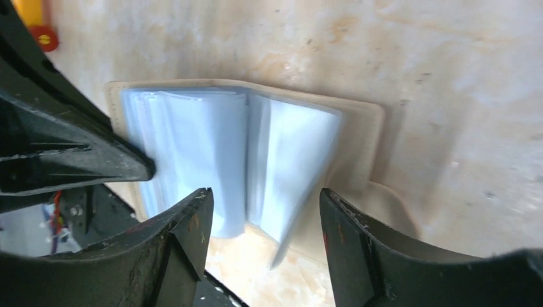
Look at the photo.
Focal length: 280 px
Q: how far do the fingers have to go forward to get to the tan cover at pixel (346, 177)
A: 1.1 cm
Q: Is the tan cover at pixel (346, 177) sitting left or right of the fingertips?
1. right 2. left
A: 1.
